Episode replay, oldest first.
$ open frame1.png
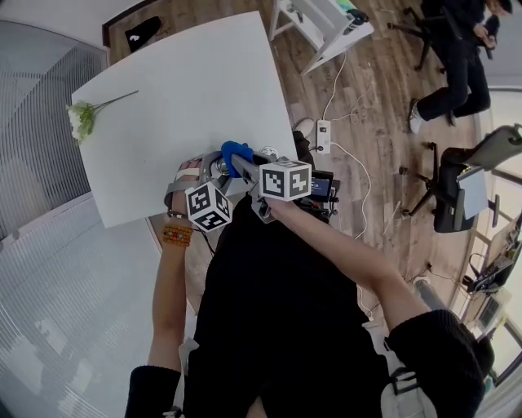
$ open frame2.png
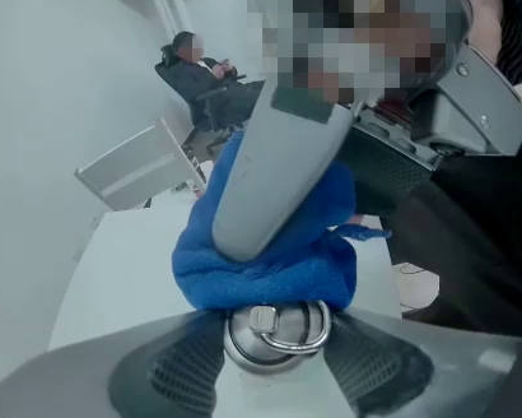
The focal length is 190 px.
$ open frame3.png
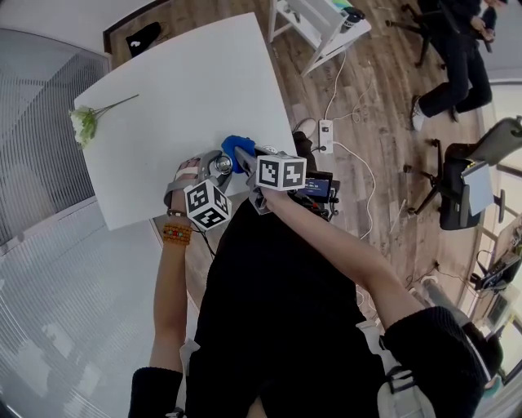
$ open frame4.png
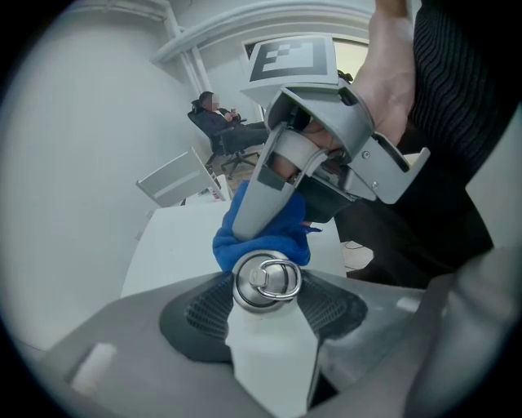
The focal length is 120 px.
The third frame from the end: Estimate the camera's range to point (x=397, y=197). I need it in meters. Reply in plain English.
Roughly 0.113 m.
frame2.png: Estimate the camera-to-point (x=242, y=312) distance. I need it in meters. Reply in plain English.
The depth is 0.089 m.
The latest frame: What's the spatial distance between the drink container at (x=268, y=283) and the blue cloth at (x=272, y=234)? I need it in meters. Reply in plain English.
~0.058 m
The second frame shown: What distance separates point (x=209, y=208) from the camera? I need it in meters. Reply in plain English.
Its depth is about 0.104 m.
